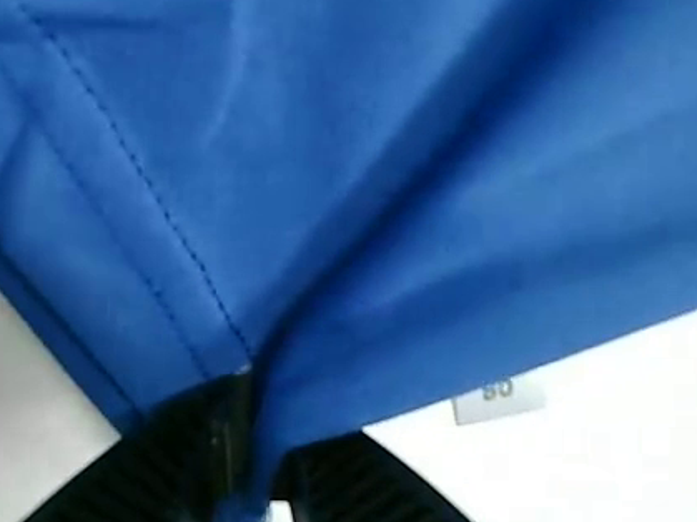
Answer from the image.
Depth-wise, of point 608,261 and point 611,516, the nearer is point 608,261.
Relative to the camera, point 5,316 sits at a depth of 4.3 inches.
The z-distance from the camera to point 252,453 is 4.6 inches.
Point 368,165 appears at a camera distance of 4.5 inches.
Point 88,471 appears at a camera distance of 3.9 inches.
